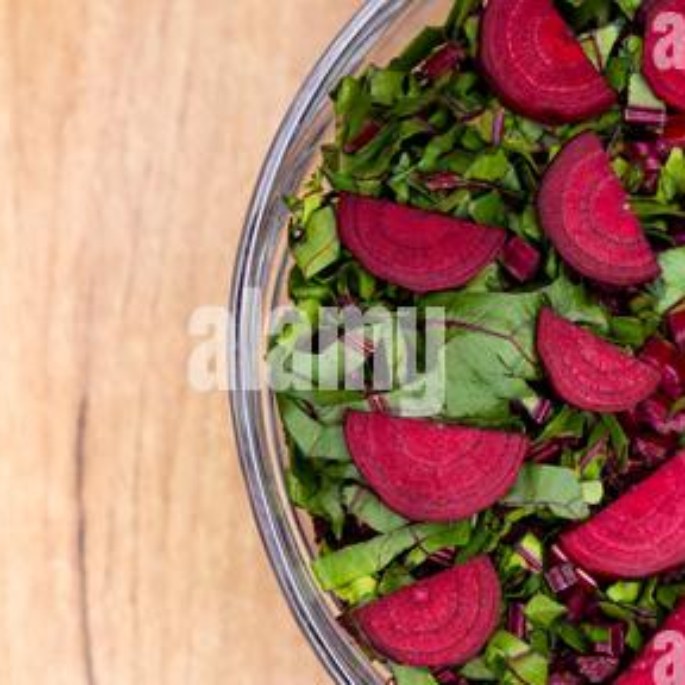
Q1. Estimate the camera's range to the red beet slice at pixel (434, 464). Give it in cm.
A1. Approx. 59.7 centimeters

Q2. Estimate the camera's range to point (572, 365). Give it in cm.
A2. Approx. 58.6 centimeters

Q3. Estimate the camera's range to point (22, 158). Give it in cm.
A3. Approx. 69.3 centimeters

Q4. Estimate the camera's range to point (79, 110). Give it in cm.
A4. Approx. 69.0 centimeters

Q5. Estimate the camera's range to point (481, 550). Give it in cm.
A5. Approx. 60.5 centimeters

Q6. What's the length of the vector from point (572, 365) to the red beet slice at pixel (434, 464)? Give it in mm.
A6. Approx. 51 millimeters

